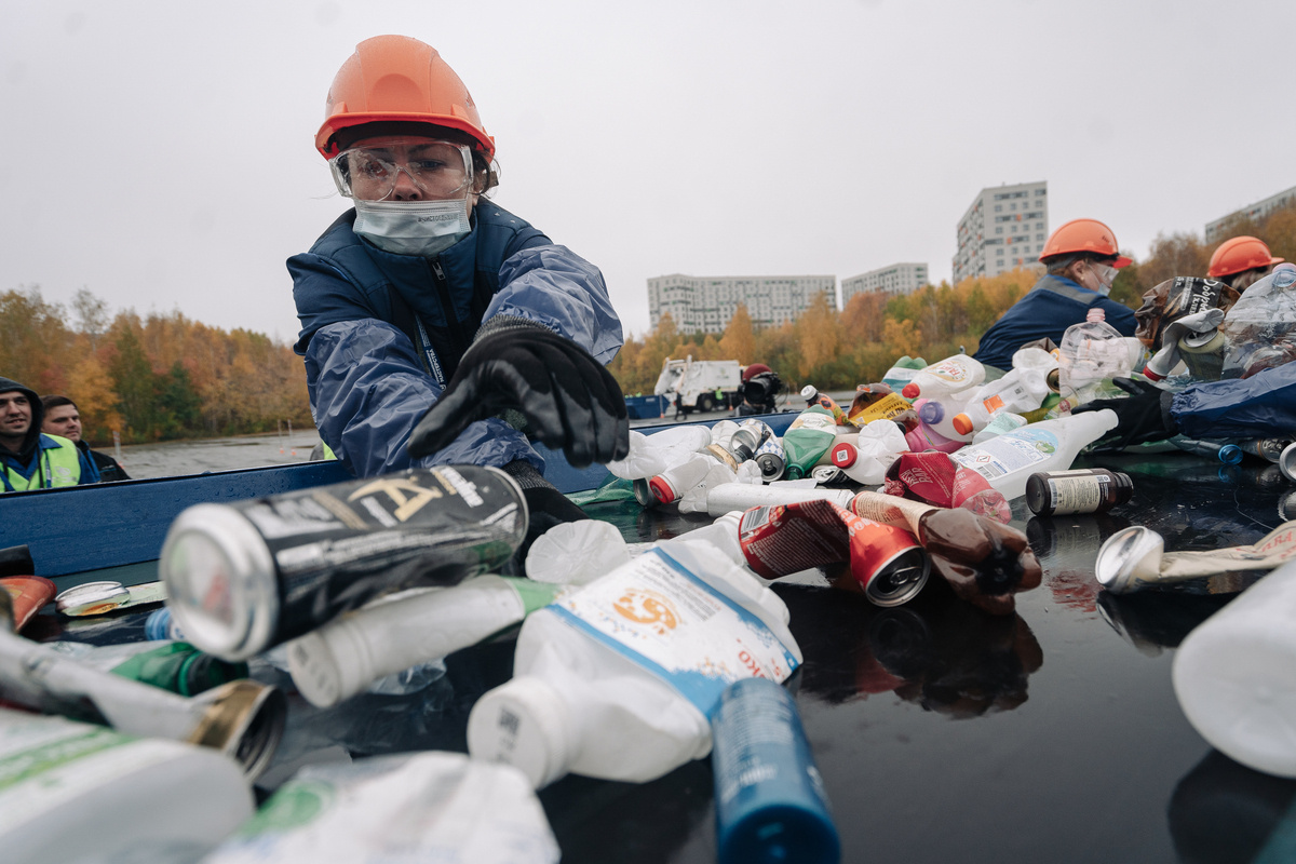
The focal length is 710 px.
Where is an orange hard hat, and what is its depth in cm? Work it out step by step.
Pixel: (397, 93)
Endpoints: (329, 86), (472, 98)
Size in the image = √((472 − 329)² + (98 − 86)²) = 144 px
Physical size ≈ 17.3 cm
Distance from the camera = focal length × physical size / size in the image = 710 × 17.3 / 144 = 85.3 cm
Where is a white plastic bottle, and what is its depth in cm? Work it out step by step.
Pixel: (631, 667)
Endpoints: (473, 755), (771, 592)
Size in the image = √((771 − 473)² + (755 − 592)²) = 340 px
Physical size ≈ 18.5 cm
Distance from the camera = focal length × physical size / size in the image = 710 × 18.5 / 340 = 38.6 cm
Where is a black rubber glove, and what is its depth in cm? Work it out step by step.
Pixel: (531, 391)
Endpoints: (448, 383), (624, 407)
Size in the image = √((624 − 448)² + (407 − 383)²) = 178 px
Physical size ≈ 13.9 cm
Distance from the camera = focal length × physical size / size in the image = 710 × 13.9 / 178 = 55.4 cm
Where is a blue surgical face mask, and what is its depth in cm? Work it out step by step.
Pixel: (413, 225)
Endpoints: (355, 225), (471, 226)
Size in the image = √((471 − 355)² + (226 − 225)²) = 116 px
Physical size ≈ 14.6 cm
Distance from the camera = focal length × physical size / size in the image = 710 × 14.6 / 116 = 89.4 cm
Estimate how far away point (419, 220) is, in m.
0.891
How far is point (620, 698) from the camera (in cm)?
36.2
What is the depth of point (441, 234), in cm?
90.7
